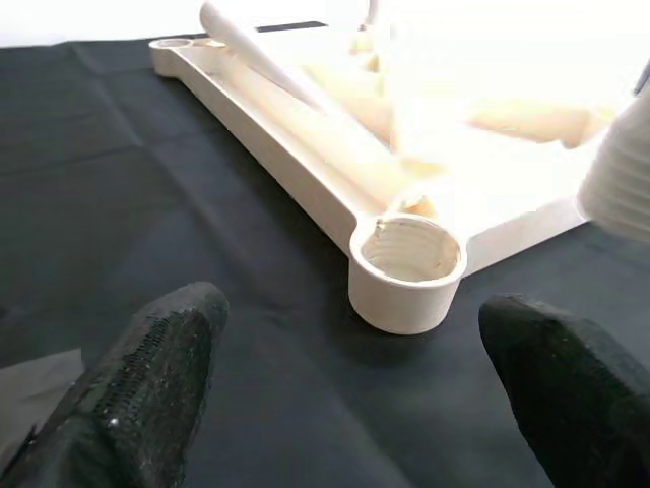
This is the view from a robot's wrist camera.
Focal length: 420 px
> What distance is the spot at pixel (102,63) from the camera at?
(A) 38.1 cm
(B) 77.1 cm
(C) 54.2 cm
(C)
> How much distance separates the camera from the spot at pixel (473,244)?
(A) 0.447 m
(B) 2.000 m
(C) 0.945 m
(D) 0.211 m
(D)
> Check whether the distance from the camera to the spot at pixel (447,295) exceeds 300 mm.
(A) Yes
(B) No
(B)
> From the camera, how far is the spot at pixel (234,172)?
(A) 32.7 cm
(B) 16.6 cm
(A)
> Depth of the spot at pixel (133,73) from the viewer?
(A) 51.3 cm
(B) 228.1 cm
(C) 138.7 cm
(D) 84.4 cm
(A)
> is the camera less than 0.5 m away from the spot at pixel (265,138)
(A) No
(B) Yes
(B)
